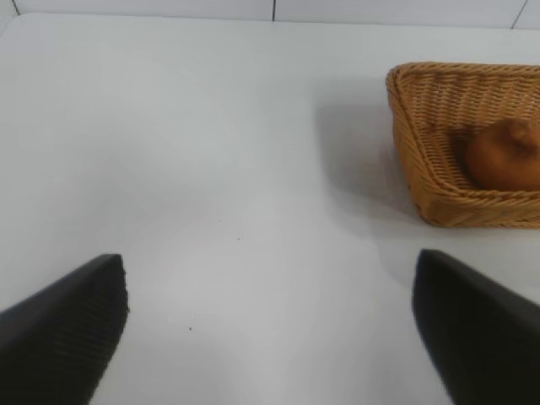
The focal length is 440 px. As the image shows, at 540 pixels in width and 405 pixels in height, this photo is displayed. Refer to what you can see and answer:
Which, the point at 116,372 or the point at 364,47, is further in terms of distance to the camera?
the point at 364,47

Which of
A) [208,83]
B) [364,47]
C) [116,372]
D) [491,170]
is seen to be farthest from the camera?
[364,47]

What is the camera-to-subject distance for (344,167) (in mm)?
492

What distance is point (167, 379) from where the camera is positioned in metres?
0.33

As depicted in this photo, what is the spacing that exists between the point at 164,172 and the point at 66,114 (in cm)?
15.4

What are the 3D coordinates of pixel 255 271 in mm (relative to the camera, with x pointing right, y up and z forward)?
(-18, -73, 398)

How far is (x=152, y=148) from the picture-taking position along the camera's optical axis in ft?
1.62

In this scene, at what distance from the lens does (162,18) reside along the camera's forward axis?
666 mm

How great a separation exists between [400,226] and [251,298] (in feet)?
0.56

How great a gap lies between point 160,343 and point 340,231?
195 mm

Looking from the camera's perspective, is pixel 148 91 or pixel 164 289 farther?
pixel 148 91

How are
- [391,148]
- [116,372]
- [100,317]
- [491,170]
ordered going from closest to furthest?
1. [100,317]
2. [116,372]
3. [491,170]
4. [391,148]

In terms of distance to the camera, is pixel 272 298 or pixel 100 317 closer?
pixel 100 317

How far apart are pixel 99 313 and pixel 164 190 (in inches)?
14.29

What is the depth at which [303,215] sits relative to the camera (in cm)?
44.3

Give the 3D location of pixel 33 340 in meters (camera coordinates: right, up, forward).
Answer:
(-0.042, -0.026, 0.076)

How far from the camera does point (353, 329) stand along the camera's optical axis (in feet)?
1.21

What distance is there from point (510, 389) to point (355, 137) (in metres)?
0.47

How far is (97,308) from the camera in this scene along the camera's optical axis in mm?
98

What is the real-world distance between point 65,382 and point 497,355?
82mm

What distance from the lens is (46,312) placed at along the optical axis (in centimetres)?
8.6

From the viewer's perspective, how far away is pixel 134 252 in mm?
403

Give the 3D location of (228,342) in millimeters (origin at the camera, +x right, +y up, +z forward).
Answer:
(-38, -123, 355)
